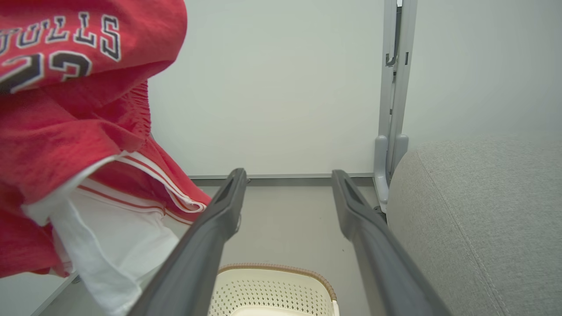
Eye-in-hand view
What's the distance to the point at (351,110) from the camera position?

74.1 centimetres

Can you tell me which is farther away, the point at (81,99) or the point at (208,152)?

the point at (208,152)

Less than 100 centimetres from the camera: is that where the point at (197,46) is? Return a boolean.

true

Please tell me the depth of the point at (406,92) as seen from the camera.

67.6 centimetres

Please report the distance between the lens and the point at (390,52).

63.6 centimetres

Range to the point at (480,132)?

68.0 centimetres

Can you estimate how far the point at (208,152) is from the point at (480,132)?

101.4 centimetres

